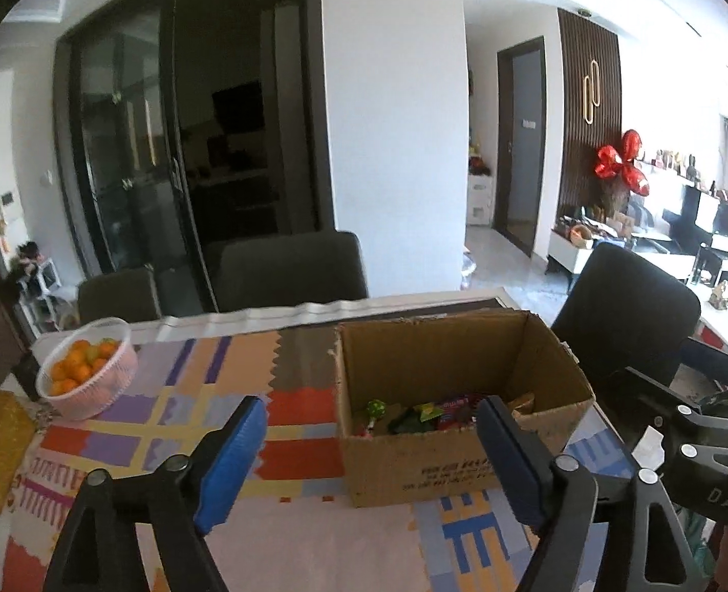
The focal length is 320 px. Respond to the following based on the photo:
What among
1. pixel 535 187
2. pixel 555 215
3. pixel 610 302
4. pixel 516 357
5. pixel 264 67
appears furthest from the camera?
pixel 535 187

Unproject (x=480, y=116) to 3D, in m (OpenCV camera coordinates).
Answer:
(1.400, -2.223, 3.221)

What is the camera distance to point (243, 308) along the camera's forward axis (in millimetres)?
754

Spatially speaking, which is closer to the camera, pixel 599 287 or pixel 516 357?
pixel 516 357

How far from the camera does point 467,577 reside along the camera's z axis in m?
0.20

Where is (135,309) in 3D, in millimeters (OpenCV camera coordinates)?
(-613, 24, 682)

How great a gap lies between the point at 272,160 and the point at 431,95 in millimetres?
824

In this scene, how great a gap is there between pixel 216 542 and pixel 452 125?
4.833 feet

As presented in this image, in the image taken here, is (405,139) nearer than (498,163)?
Yes

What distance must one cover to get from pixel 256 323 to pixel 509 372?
1.596ft

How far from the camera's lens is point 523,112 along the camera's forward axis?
8.746 feet

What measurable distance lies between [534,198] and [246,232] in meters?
2.88

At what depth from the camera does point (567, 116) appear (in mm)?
1728

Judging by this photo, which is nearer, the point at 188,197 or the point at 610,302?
the point at 610,302

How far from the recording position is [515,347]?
1.180 feet

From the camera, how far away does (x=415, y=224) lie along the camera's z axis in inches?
54.89

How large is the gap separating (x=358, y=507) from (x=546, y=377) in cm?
25.7

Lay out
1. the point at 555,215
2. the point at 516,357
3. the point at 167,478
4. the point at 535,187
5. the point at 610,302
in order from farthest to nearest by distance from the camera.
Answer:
the point at 535,187 > the point at 555,215 > the point at 610,302 > the point at 516,357 > the point at 167,478

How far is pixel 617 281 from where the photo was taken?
0.60 m

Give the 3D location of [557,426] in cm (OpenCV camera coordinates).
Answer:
(17.4, 11.4, 22.5)

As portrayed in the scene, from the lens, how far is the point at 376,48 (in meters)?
0.99

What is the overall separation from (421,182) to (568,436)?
1.24 metres

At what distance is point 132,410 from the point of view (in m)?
0.41
